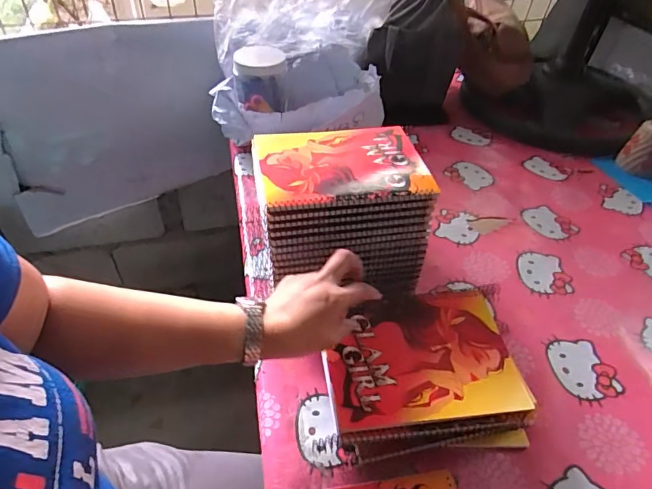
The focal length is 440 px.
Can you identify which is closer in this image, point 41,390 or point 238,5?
point 41,390

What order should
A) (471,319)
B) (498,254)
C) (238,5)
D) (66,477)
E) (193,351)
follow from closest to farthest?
1. (66,477)
2. (193,351)
3. (471,319)
4. (498,254)
5. (238,5)

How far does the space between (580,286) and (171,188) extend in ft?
2.891

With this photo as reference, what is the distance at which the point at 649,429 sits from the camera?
50.3cm

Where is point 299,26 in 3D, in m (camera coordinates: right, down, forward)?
(-0.055, -0.444, 0.901)

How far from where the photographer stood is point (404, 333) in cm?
50.8

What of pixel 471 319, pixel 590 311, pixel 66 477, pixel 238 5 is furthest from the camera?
pixel 238 5

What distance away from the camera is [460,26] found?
37.71 inches

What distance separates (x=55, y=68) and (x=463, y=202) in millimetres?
857

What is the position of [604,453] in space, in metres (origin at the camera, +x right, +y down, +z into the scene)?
(0.290, 0.219, 0.483)

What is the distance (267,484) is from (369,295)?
0.705 feet

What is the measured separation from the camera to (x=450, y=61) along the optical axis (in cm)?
103.5

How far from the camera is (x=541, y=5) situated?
1.146 m

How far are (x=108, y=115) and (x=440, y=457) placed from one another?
91.6cm

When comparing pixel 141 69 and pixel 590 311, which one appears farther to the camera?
pixel 141 69

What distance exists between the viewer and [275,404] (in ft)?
1.611

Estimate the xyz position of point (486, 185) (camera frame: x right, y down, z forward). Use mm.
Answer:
(288, -107, 820)

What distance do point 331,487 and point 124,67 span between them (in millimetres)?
904

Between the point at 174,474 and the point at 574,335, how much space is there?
1.669ft

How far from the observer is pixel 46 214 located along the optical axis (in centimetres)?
102.2

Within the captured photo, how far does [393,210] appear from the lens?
1.691ft

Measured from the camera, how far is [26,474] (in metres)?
0.207

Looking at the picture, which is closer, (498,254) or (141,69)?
(498,254)
